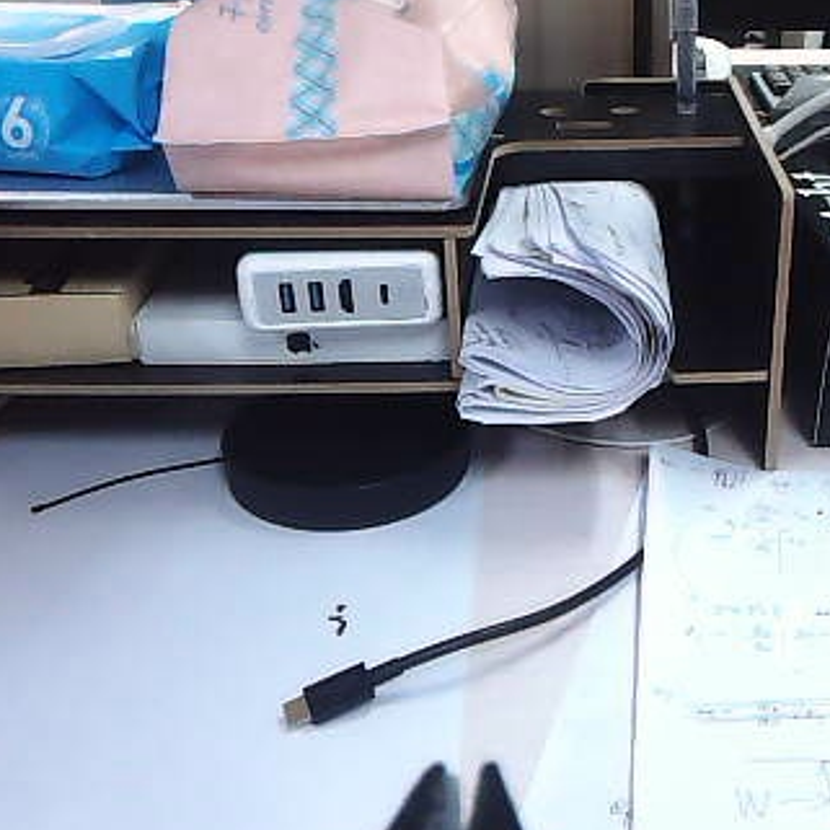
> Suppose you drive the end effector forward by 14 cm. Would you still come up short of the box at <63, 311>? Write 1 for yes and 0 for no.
1
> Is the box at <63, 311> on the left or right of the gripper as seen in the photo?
Left
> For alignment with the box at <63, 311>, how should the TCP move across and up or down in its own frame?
20.3 cm left, 15.9 cm down
